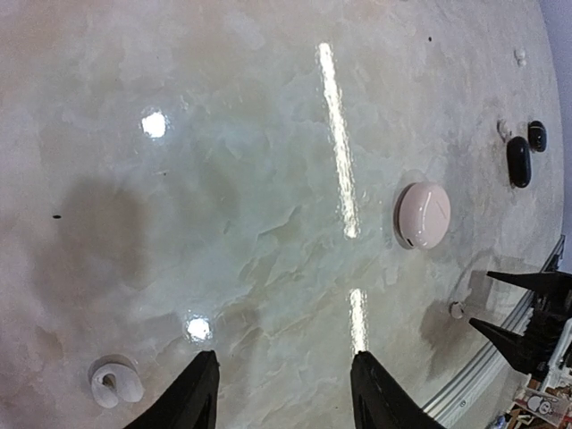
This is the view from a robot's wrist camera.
1. For the TCP to reach the pale pink oval case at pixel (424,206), what translation is needed in the TCP frame, in cm? Use signs: + is left and up and forward.
(-9.4, +0.9, +11.3)
